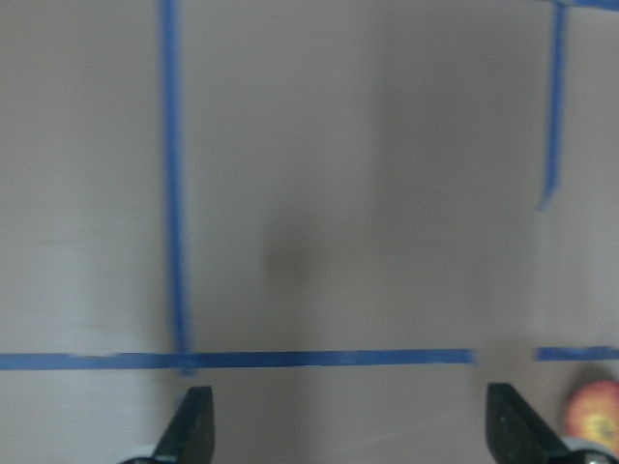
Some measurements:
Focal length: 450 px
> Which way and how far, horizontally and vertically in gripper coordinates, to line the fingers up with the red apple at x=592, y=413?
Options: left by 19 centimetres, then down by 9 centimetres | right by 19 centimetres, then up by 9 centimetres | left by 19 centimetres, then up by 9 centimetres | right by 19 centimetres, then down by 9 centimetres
right by 19 centimetres, then down by 9 centimetres
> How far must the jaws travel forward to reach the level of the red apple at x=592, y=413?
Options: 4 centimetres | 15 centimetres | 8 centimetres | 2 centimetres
15 centimetres
